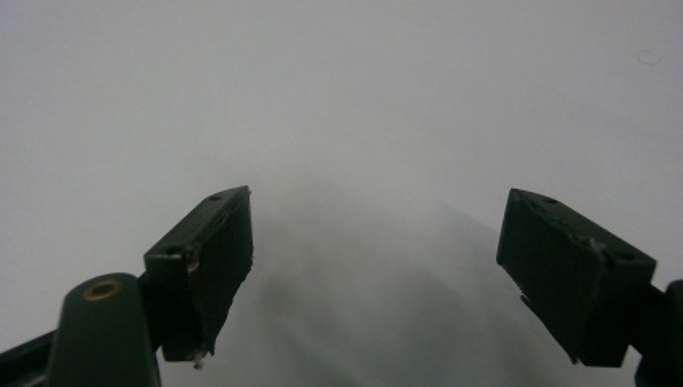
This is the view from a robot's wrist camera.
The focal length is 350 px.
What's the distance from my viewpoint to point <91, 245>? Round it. ~0.13m
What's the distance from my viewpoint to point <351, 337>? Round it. ~0.12m
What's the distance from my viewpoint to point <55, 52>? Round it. ~0.18m
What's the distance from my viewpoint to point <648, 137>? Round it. ~0.18m
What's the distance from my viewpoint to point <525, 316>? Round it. ~0.12m
